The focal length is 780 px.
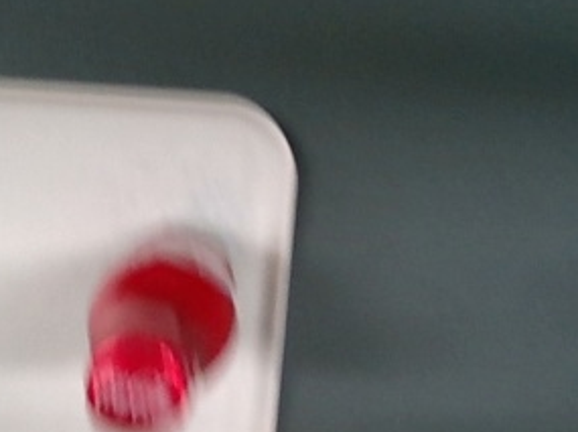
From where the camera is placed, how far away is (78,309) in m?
0.369

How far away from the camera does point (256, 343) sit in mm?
378

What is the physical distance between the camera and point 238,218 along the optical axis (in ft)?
1.225

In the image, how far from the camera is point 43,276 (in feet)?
1.200

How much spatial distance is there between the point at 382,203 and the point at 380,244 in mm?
19

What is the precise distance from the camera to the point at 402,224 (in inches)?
15.07

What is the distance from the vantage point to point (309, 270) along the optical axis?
14.96 inches

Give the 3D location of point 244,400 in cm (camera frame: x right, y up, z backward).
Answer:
(-2.2, -9.2, -38.0)

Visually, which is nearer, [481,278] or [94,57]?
[94,57]

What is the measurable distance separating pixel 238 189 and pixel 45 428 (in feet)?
0.500

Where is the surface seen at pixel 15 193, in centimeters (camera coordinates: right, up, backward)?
(-12.9, 1.1, -36.1)

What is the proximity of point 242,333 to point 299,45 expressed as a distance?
137 mm

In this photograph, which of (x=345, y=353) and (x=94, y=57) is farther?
(x=345, y=353)

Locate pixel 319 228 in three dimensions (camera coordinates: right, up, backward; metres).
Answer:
(0.014, -0.007, -0.379)

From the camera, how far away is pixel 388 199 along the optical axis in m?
0.381

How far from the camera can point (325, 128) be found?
1.231ft

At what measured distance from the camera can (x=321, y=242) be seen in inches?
14.94
